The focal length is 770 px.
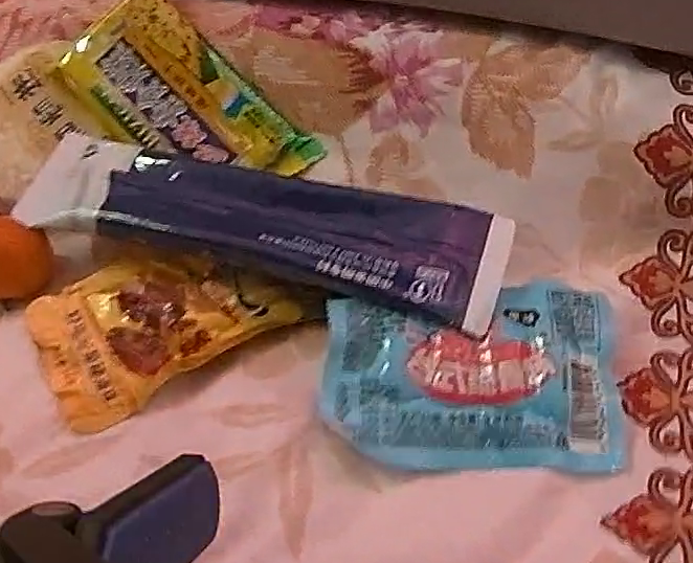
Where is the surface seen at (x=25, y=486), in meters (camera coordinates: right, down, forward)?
(-0.094, 0.058, 0.205)

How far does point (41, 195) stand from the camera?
25.9cm

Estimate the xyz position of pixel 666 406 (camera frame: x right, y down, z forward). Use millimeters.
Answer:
(96, 39, 219)

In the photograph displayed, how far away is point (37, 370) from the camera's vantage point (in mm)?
238

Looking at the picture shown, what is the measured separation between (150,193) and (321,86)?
7.7cm

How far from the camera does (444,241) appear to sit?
0.234 m

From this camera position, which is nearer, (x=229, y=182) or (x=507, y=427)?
(x=507, y=427)

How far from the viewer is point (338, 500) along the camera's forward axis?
202 mm

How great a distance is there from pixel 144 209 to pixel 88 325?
0.139ft

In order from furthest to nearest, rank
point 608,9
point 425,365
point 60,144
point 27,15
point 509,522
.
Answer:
point 27,15
point 60,144
point 608,9
point 425,365
point 509,522

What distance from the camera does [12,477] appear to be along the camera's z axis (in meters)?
0.207

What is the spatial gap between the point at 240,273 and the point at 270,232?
0.021m

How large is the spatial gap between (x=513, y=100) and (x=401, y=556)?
158 mm

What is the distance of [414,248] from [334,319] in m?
0.033

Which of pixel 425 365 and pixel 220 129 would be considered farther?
pixel 220 129

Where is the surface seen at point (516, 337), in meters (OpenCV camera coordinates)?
(0.049, 0.016, 0.221)

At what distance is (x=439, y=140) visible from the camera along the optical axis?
271 mm

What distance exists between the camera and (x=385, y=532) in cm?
19.5

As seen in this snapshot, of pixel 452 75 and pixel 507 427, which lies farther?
pixel 452 75

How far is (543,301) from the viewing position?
0.755 ft

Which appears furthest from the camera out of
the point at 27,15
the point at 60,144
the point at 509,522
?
the point at 27,15

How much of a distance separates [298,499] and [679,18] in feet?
0.654

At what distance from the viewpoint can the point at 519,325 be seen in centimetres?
22.4
